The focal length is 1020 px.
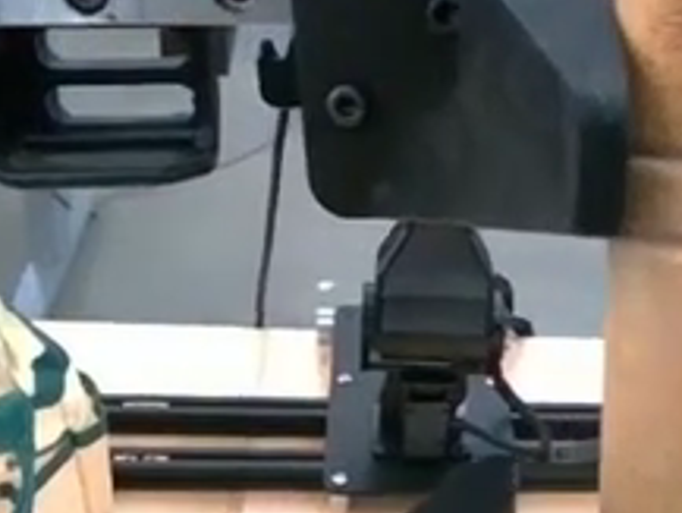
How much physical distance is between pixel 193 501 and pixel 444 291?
0.215 m

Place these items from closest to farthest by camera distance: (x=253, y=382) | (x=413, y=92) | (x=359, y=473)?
(x=413, y=92) → (x=359, y=473) → (x=253, y=382)

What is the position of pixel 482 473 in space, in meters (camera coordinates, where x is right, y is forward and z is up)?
(0.014, 0.098, -0.021)

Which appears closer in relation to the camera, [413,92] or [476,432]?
[413,92]

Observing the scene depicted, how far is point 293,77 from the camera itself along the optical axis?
0.149m

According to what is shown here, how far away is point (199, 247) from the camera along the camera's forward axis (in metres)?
2.662

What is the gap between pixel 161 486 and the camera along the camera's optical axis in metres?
0.674

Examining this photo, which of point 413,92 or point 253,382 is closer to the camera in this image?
point 413,92

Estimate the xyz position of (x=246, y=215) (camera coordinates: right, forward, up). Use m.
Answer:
(-0.234, 2.824, 0.104)

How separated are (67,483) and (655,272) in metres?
0.510

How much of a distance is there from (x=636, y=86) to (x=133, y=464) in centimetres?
63.1

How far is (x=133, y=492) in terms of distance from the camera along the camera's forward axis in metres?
0.673

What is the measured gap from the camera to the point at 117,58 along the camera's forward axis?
6.56 inches

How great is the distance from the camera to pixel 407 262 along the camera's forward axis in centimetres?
59.8

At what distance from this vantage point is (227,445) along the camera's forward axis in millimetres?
696

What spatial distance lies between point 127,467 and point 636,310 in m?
0.622

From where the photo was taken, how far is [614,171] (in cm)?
7.9

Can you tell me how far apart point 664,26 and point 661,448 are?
36mm

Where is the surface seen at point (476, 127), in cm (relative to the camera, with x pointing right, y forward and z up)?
(1.4, 10.7, 1.3)

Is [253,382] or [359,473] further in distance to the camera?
[253,382]

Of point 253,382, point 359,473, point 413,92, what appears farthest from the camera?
point 253,382

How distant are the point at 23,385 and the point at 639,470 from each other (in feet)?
1.554

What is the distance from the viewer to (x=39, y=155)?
169 millimetres
